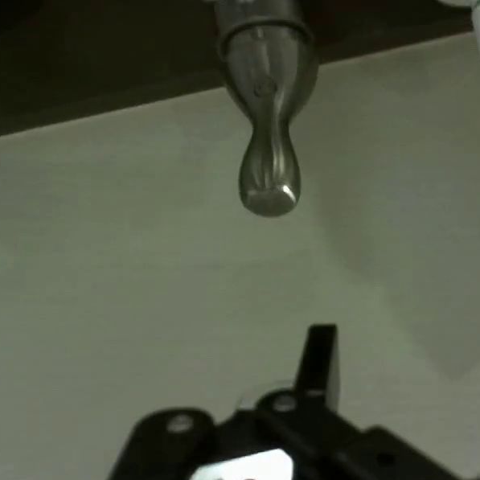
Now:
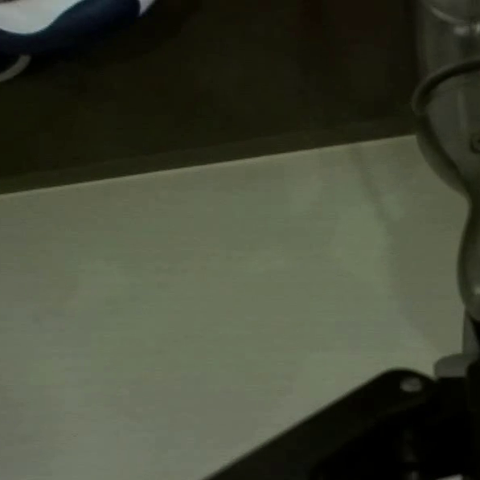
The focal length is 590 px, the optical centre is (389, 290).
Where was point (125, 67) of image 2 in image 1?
out of view
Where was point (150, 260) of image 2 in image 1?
[41, 204]
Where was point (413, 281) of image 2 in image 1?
hidden
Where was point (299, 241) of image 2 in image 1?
[166, 176]
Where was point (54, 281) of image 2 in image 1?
out of view
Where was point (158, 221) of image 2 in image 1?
[44, 170]
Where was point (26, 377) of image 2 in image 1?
out of view
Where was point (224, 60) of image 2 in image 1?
[82, 28]
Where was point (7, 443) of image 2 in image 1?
out of view
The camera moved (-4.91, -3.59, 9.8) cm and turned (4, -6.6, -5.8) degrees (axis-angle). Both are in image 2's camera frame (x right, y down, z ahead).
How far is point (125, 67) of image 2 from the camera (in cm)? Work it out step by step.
Same point in image 1: out of view, so can't triangulate
Estimated depth ≈ 35.1 cm
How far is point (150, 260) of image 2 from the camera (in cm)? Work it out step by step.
Same point in image 1: (41, 204)
Lens distortion: small
Corrected for the turn = (41, 204) rotated by (-4, 6.6, 5.8) degrees = (137, 220)
Parallax in y = 220 - 260 = -40 px
Pixels from centre = 220 - 290 = -70 px
Depth = (focal length × move down - pixels from centre × move ahead) / parallax = (590 × (-3.59) - (-70) × 9.8) / (-40) = (-2118.1 - (-686)) / (-40) = -1432.1 / (-40) = 35.8 cm
